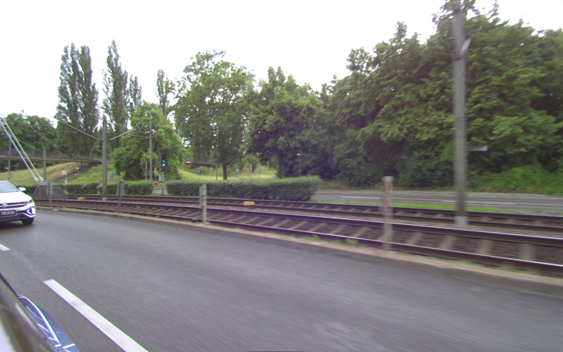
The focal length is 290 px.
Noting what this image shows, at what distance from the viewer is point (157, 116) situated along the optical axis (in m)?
54.0

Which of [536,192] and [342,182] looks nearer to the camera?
[536,192]

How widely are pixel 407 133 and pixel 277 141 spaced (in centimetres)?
1185

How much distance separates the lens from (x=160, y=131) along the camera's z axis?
5219 centimetres

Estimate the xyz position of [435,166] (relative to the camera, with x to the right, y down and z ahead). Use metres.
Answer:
(11.28, -0.58, 20.90)

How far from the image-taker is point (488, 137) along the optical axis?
1989 centimetres

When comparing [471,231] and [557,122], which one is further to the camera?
[557,122]

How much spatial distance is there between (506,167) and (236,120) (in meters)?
24.0

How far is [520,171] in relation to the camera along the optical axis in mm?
18100

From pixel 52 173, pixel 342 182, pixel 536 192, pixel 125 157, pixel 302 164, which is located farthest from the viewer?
pixel 52 173

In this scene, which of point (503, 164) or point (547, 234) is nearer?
point (547, 234)

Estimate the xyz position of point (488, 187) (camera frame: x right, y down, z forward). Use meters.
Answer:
(13.91, 0.76, 19.26)

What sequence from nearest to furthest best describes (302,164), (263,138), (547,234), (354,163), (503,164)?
(547,234), (503,164), (354,163), (263,138), (302,164)

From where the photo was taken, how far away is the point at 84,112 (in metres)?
68.9

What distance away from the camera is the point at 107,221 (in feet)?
31.6

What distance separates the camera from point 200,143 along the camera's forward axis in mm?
35554

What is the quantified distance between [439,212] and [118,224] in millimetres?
10636

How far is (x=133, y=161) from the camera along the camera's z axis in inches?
2073

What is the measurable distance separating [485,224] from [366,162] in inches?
747

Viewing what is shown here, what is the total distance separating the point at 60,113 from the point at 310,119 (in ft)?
218

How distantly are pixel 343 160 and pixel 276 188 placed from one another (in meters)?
12.9

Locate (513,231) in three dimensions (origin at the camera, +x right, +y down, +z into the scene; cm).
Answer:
(509, 118, 632)

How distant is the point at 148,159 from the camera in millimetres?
50669
